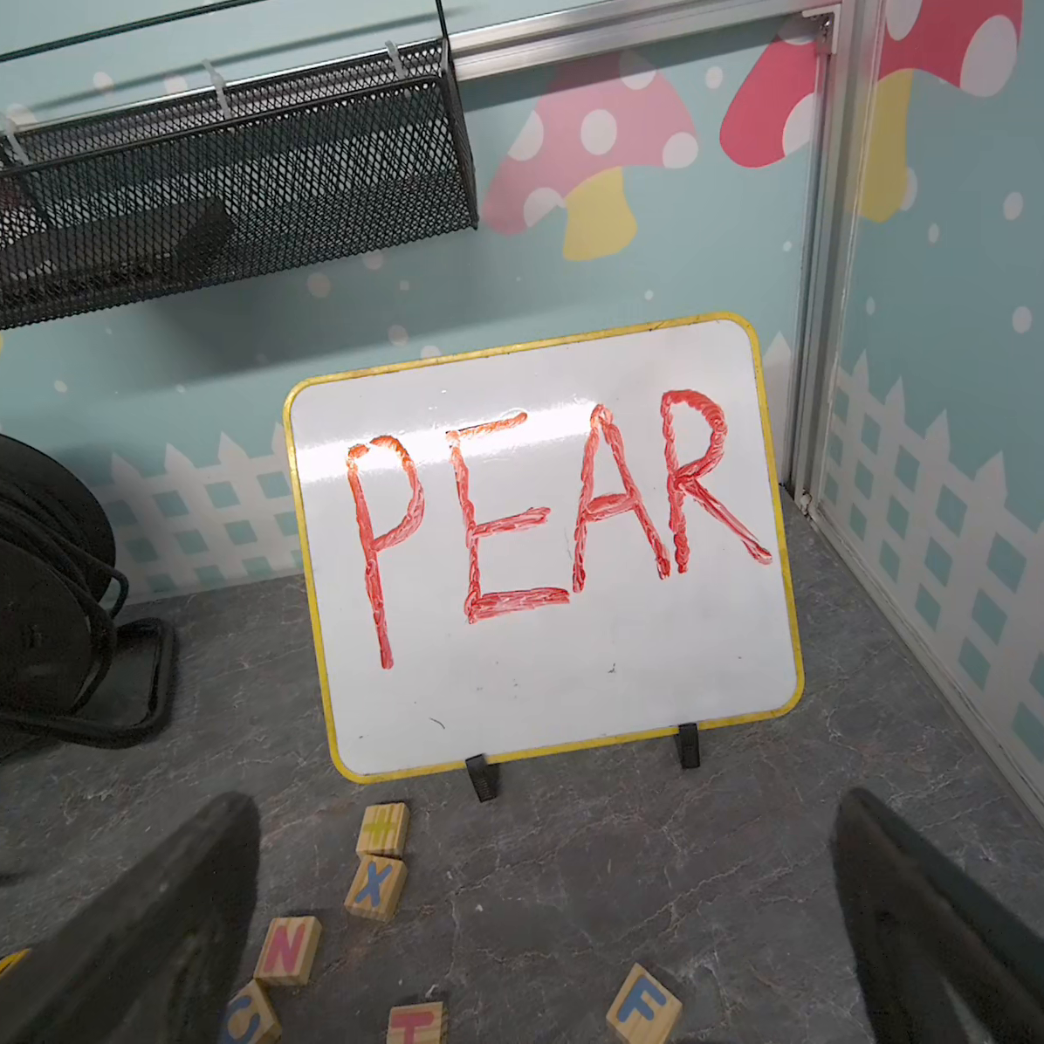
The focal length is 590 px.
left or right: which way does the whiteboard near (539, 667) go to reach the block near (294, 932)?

left

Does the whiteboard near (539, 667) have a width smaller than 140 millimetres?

no

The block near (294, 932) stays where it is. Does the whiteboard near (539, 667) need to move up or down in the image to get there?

down

